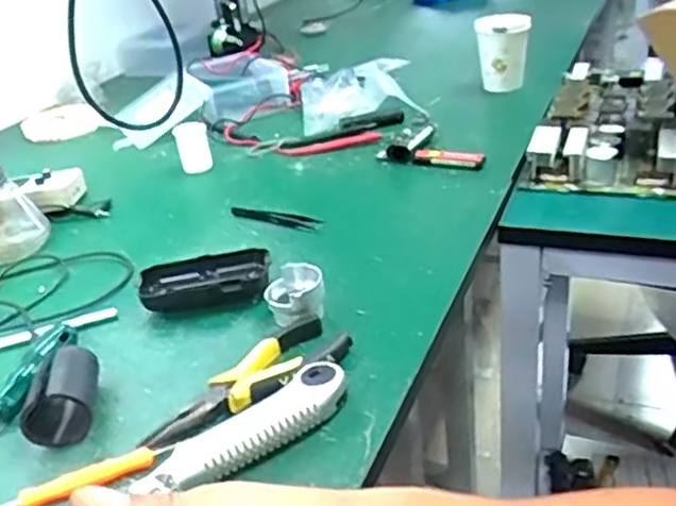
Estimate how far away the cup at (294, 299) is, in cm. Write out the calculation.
Edge pixels: (288, 262), (288, 326)
Actual size across the view ~ 4.9 cm
Size in pixels = 326 - 262 = 64 px
Focal length ~ 710 px
Depth = focal length * actual size / size in pixels = 710 * 4.9 / 64 = 54.4 cm
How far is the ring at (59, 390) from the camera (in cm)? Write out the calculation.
Edge pixels: (80, 345), (45, 446)
Actual size across the view ~ 7.2 cm
Size in pixels = sqrt((80 - 45)**2 + (446 - 345)**2) = 107 px
Depth = focal length * actual size / size in pixels = 710 * 7.2 / 107 = 47.8 cm
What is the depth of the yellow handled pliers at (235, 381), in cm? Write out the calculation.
Edge pixels: (137, 446), (350, 336)
Actual size across the view ~ 16.3 cm
Size in pixels = sqrt((350 - 137)**2 + (446 - 336)**2) = 240 px
Depth = focal length * actual size / size in pixels = 710 * 16.3 / 240 = 48.2 cm
